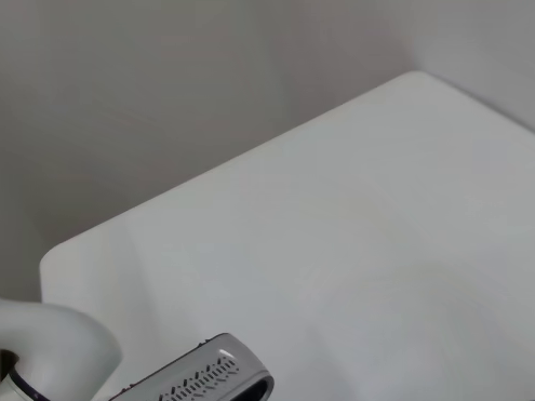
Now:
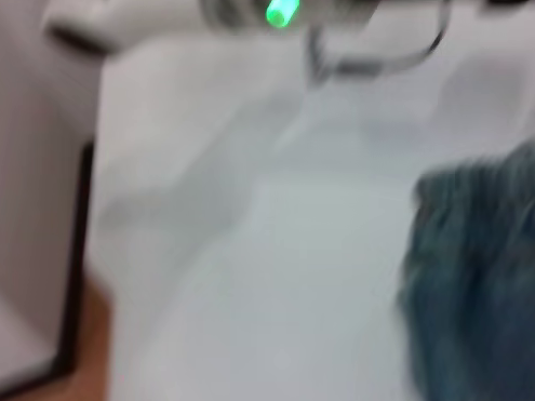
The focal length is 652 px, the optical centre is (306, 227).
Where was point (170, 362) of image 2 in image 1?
out of view
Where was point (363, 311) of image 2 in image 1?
out of view
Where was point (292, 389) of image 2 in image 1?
out of view
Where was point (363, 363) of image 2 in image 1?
out of view
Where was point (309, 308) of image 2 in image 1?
out of view
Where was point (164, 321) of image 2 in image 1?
out of view
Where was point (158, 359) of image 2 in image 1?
out of view
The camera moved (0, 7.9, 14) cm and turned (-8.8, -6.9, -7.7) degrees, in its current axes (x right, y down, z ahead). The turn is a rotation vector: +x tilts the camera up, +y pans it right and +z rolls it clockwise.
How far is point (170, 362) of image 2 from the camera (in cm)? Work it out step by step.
Match in image 1: out of view, so can't triangulate
Depth ~ 38.2 cm
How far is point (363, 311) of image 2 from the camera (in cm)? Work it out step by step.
Match in image 1: out of view, so can't triangulate
Depth ~ 36.2 cm
